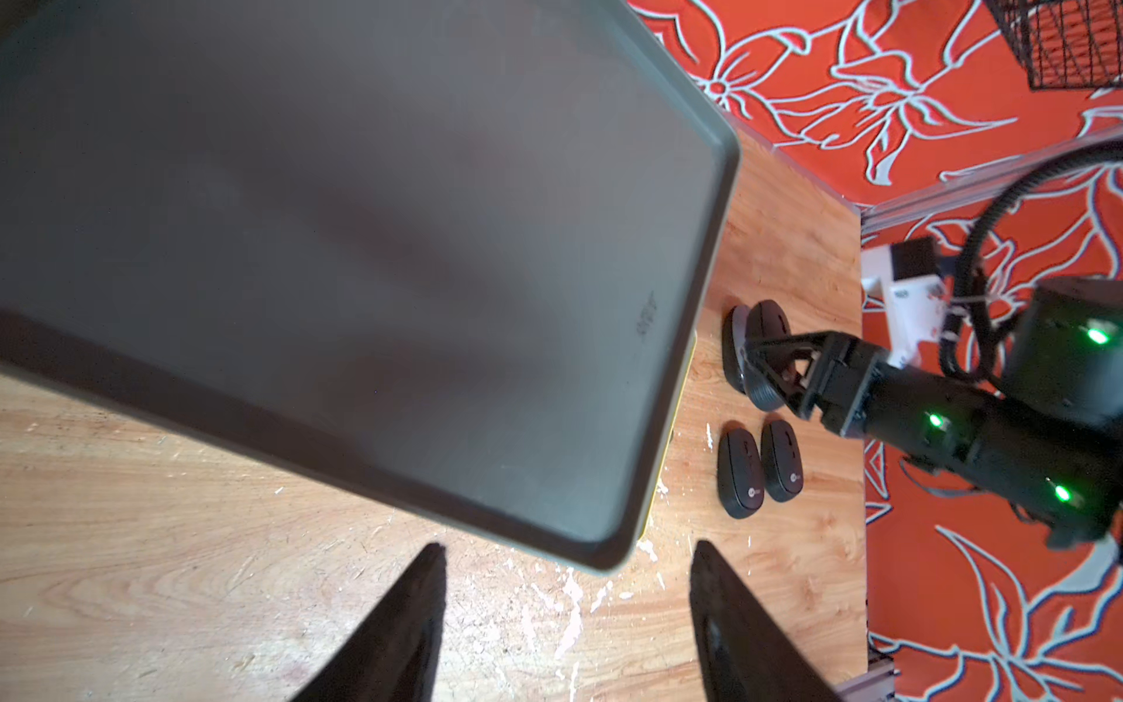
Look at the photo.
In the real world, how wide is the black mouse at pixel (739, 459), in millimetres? 56 millimeters
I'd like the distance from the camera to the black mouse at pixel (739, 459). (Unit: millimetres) 468 millimeters
